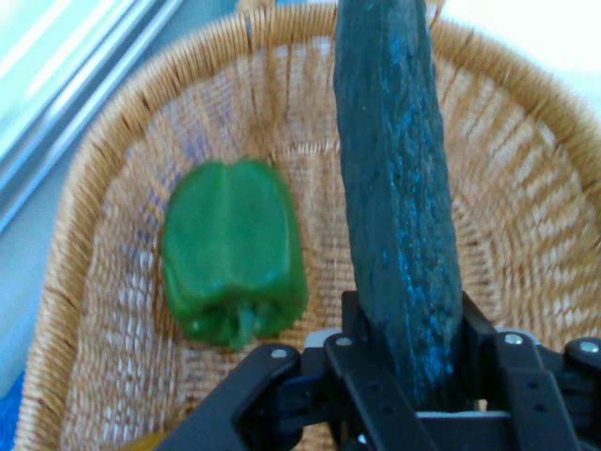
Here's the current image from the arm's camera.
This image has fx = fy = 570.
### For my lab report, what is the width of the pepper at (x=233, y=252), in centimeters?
6.2 cm.

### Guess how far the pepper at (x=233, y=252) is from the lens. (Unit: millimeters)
254 mm.

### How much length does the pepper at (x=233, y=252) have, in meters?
0.090 m.

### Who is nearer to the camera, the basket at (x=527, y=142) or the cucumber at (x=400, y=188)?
The cucumber.

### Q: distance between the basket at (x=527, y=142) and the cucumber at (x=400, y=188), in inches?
7.6 in.

